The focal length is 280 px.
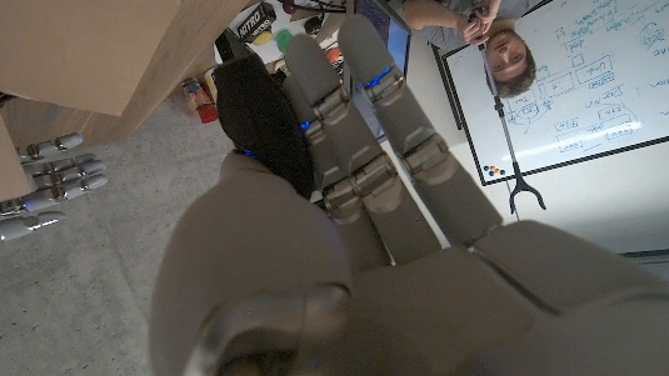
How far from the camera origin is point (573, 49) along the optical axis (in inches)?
58.61

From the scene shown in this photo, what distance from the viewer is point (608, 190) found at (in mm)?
1687

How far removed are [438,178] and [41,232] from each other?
104.2 centimetres

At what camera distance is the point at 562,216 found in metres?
1.830

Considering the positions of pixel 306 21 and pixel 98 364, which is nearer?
pixel 98 364

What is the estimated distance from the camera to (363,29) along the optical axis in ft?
0.367

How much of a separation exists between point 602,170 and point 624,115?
1.060 ft

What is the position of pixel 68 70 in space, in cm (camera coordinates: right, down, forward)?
(-25.8, -10.5, 25.1)

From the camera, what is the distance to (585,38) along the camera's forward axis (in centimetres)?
145.5

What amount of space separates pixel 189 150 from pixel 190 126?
102 mm

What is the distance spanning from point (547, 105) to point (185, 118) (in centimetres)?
183.3

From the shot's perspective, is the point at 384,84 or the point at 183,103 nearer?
the point at 384,84

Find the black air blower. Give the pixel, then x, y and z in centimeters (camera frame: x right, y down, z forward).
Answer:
(263,113), at (-2.6, -2.5, 10.1)

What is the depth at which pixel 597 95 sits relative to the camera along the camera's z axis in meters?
1.492

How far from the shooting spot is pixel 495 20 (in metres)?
1.358

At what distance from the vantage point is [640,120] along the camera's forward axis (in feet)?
4.739

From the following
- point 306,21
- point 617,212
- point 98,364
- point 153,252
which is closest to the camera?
point 98,364

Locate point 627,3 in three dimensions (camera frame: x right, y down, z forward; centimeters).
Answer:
(129.1, -75.3, 136.3)

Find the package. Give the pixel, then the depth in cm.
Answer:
(25, 33), 20.7 cm
